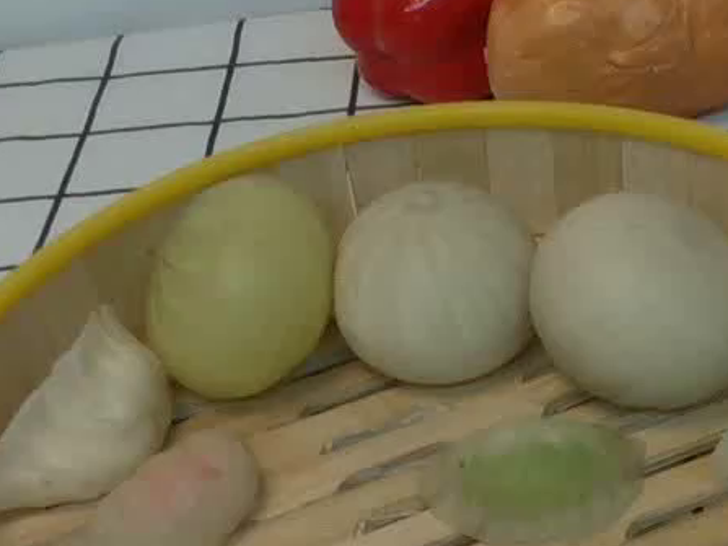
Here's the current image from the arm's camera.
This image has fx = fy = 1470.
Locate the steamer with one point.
x=508, y=165
